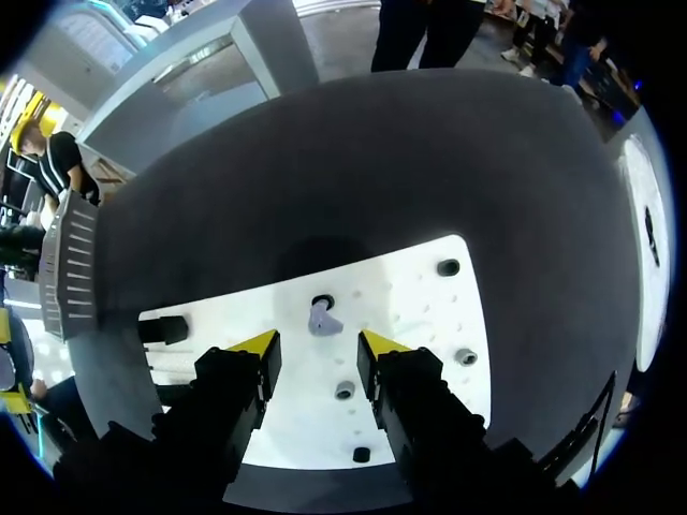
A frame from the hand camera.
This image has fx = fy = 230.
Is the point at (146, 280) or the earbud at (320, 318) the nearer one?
the earbud at (320, 318)
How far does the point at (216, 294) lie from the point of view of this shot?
roughly 16.1 centimetres
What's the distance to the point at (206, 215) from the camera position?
roughly 17.6 centimetres
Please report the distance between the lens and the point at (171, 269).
roughly 17.5 centimetres
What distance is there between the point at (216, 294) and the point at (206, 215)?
roughly 7.0 centimetres
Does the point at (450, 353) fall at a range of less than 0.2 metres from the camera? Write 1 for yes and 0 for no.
1
